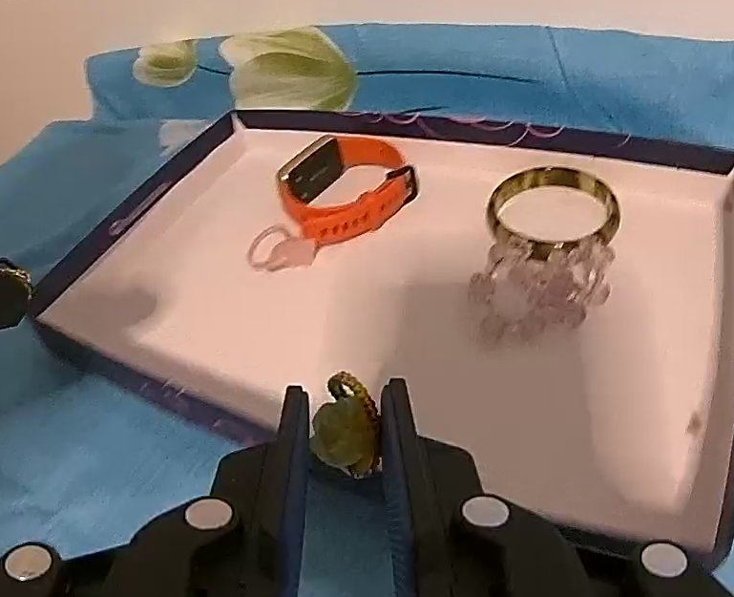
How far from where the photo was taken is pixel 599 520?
0.158 meters

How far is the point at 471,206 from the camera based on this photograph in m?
0.277

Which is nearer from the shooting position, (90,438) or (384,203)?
(90,438)

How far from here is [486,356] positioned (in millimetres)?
213

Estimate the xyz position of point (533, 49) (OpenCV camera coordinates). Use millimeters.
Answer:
(101, -147, 317)

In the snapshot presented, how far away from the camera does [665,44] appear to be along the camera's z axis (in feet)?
0.923

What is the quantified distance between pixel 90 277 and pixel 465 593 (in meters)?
0.265

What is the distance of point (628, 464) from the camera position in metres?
0.169

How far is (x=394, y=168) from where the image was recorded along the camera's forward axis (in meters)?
0.306

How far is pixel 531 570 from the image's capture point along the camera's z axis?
6.8 cm

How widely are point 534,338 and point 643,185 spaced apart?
10.3cm

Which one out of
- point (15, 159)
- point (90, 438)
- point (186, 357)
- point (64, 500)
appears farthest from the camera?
point (15, 159)

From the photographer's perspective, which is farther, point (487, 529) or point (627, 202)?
point (627, 202)

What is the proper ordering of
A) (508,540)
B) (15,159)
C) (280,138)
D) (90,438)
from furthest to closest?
(15,159) → (280,138) → (90,438) → (508,540)

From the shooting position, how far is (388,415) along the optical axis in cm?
11.0

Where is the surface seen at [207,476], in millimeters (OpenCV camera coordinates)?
(-57, 65, 201)

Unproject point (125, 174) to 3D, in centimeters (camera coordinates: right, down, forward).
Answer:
(-17.0, -8.6, 38.1)

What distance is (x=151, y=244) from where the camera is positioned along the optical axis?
305mm

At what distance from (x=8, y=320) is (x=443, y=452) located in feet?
0.483

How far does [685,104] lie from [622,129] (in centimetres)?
4.2

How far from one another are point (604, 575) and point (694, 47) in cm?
31.1

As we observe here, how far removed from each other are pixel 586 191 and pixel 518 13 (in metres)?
0.138
